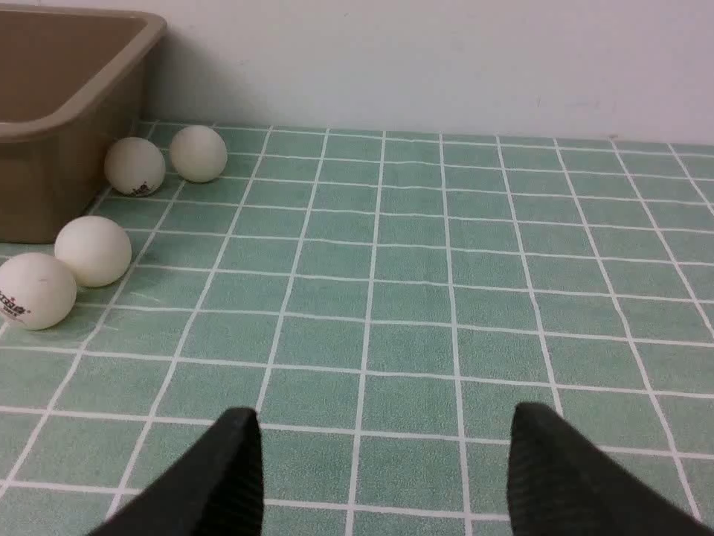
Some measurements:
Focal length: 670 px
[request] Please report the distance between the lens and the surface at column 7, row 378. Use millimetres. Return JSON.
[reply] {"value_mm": 336}
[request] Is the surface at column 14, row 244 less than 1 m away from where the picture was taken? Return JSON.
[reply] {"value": true}
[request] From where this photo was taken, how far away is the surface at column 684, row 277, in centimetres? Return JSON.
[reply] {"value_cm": 43}
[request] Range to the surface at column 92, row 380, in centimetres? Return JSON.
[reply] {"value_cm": 34}
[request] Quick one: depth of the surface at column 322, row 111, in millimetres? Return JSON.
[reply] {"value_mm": 584}
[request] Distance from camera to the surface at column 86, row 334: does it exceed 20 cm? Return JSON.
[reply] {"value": true}
